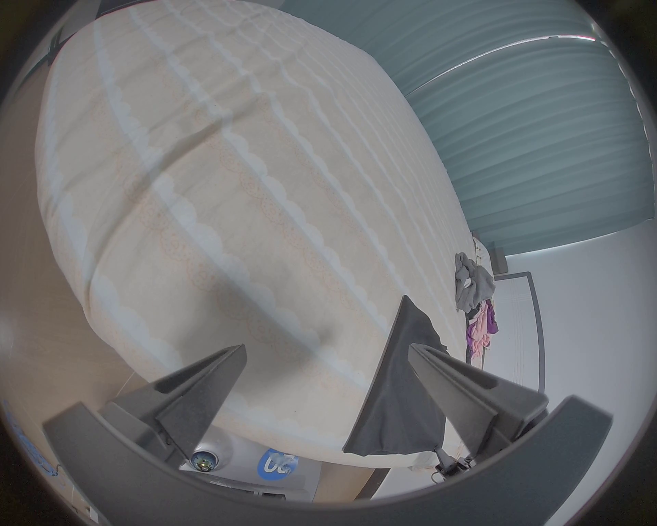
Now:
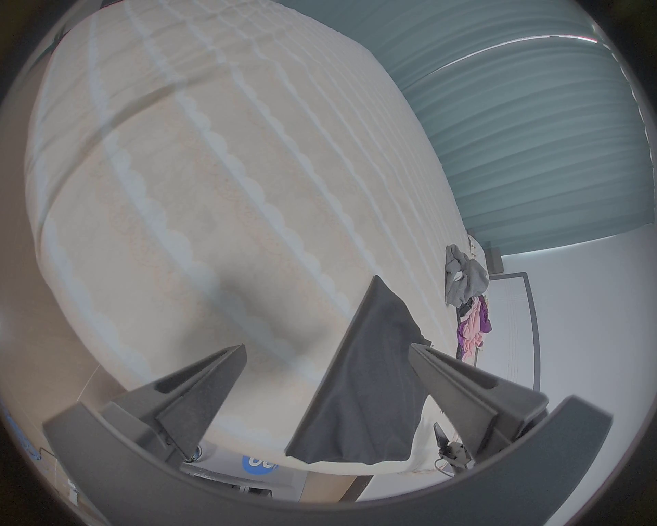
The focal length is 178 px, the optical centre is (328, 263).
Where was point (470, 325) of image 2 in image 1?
[478, 327]
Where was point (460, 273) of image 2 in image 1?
[469, 280]
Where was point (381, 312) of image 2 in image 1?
[412, 327]
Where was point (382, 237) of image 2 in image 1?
[407, 259]
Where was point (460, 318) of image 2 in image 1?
[468, 321]
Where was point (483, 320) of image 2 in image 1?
[490, 322]
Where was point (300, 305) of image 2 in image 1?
[355, 329]
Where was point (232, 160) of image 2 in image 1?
[293, 207]
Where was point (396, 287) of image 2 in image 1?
[419, 301]
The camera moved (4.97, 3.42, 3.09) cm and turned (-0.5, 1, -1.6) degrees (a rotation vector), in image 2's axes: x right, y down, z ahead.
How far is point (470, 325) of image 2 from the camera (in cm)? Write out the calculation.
Same point in image 1: (478, 327)
Lens distortion: too large to triangulate
Estimated depth ≈ 55.1 cm
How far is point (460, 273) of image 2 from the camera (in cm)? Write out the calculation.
Same point in image 1: (469, 280)
Lens distortion: too large to triangulate
Estimated depth ≈ 48.4 cm
